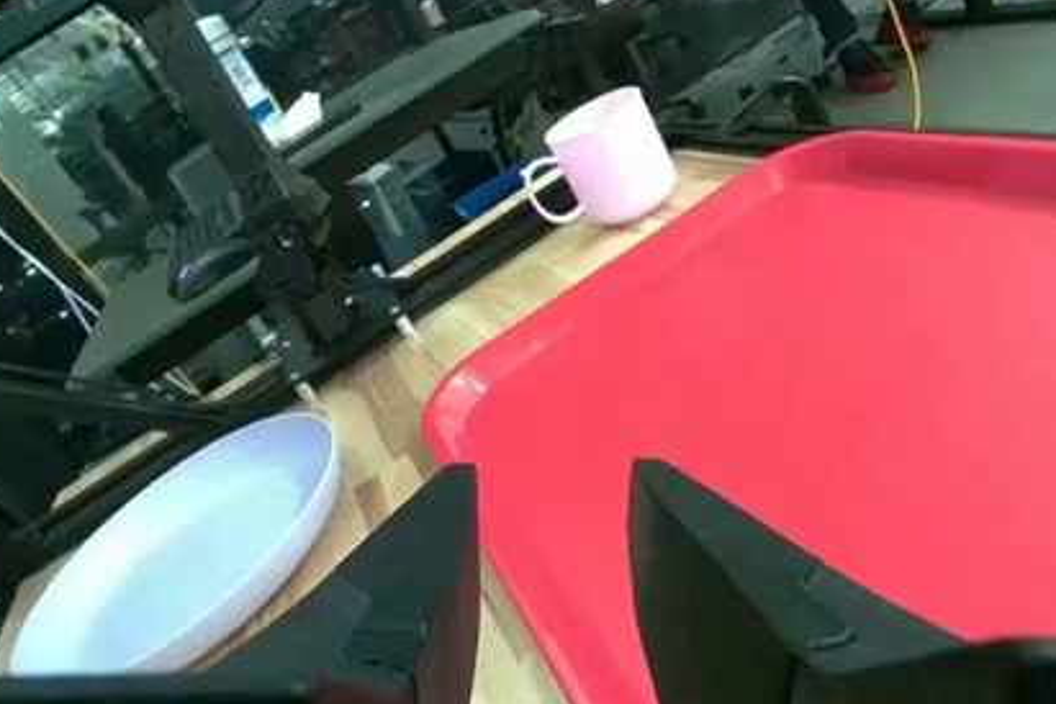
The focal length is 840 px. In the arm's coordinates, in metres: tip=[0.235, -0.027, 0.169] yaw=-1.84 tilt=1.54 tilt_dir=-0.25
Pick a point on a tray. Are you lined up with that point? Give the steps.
Tray: pixel (969, 350)
Where the gripper would land, going straight down: below the image
Error right in the image ≈ 0.137 m
Error up in the image ≈ 0.241 m
Image right, in the arm's axes = (cos(yaw), sin(yaw)) = (cos(-1.84), sin(-1.84)) = (-0.266, -0.964)
Image up, in the arm's axes = (-sin(yaw), cos(yaw)) = (0.964, -0.266)
Move = error right × image right + error up × image up = 0.137 × (-0.266, -0.964) + 0.241 × (0.964, -0.266) = (0.196, -0.196) m
New position = tip + move = (0.235, -0.027) + (0.196, -0.196) = (0.431, -0.223) m
Distance to move = √(0.196² + (-0.196)²) = 0.277 m
Lined up (within 0.02 m)? 0.277 ≥ 0.02, so no
